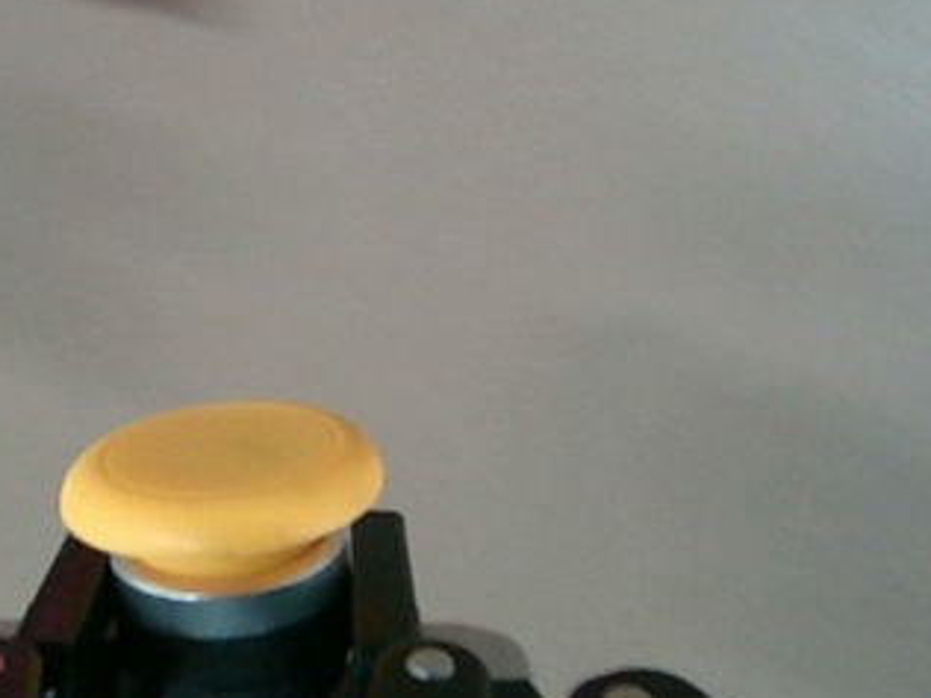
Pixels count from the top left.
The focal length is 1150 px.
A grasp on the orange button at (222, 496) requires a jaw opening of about 0.03 m.
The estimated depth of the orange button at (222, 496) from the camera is 0.12 m.
